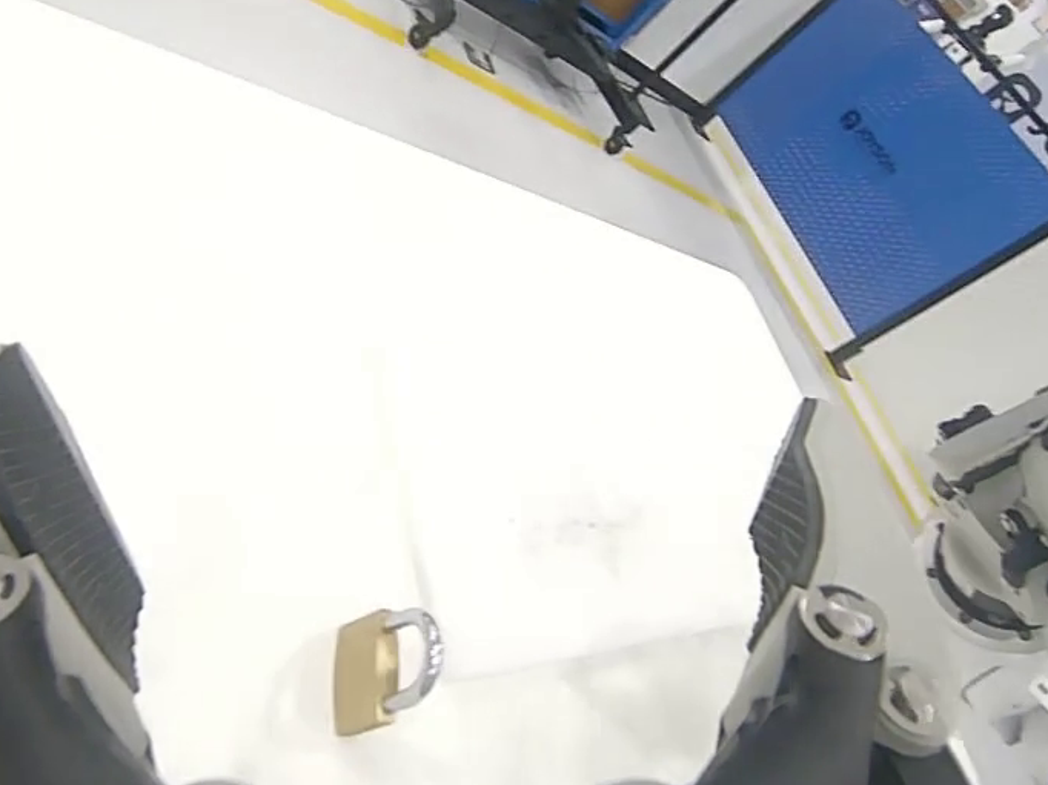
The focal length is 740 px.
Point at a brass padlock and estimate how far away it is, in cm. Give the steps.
Pixel: (366, 644)
Opposite edges: (388, 612), (388, 722)
Span in pixels = 722 - 612 = 110 px
Real span ~ 4.2 cm
Depth = focal length * real span / span in pixels = 740 * 4.2 / 110 = 28.3 cm
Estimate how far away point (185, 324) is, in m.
0.353
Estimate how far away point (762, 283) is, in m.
3.241
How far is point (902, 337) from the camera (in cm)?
304.8
